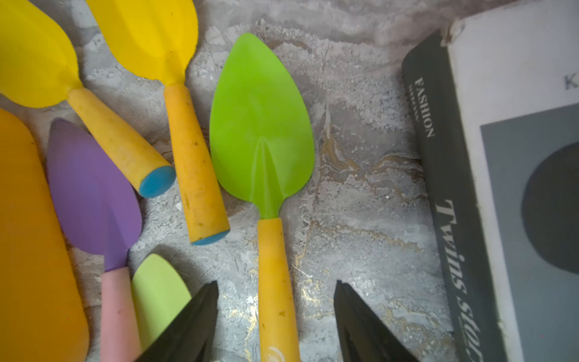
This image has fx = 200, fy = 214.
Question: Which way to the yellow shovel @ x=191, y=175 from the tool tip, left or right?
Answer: Left

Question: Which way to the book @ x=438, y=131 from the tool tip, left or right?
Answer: Right

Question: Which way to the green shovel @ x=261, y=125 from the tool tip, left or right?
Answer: Left

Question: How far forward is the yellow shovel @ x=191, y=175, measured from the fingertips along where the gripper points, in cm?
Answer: 5 cm

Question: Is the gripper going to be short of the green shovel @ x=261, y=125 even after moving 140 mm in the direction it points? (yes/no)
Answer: No

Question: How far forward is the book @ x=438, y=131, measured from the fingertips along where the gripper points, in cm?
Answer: 4 cm

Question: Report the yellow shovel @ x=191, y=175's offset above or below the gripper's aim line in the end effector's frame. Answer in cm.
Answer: Up 3 cm

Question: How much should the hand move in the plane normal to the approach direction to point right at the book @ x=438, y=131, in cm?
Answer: Right 8 cm, up 6 cm

